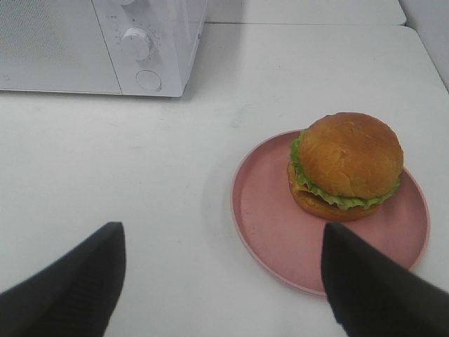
To reach the burger seen at (346, 166), the hand has to go right.
Along the gripper's pointing direction, the pink round plate seen at (266, 224) lies ahead of the fingertips by 9.4 inches.
In the gripper's forward direction, the gap from the tips to the burger seen at (346, 166) measures 8.0 inches.
The arm's lateral step to align the jaws with the pink round plate seen at (266, 224) is 2.1 inches right.
